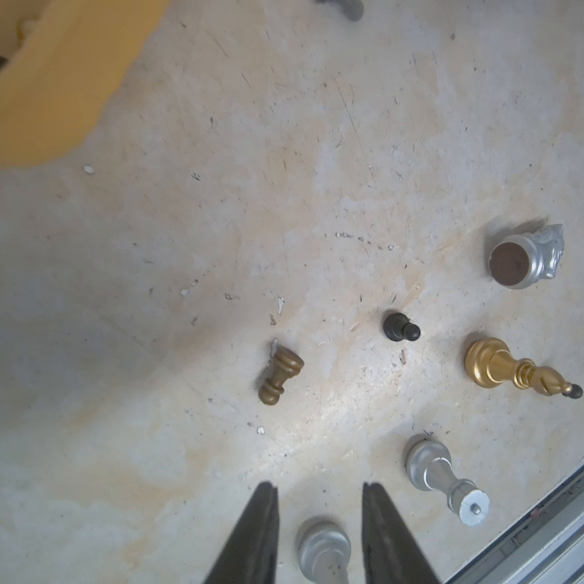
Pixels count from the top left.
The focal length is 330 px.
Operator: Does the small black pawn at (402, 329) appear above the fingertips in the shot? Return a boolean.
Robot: True.
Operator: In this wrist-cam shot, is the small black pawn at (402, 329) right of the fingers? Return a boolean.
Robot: true
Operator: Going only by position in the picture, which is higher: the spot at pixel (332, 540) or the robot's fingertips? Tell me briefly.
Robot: In the picture, the robot's fingertips appear higher than the spot at pixel (332, 540).
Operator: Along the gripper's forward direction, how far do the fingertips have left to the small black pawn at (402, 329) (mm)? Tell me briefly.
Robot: The approach-axis offset between the TCP and the small black pawn at (402, 329) is 85 mm.
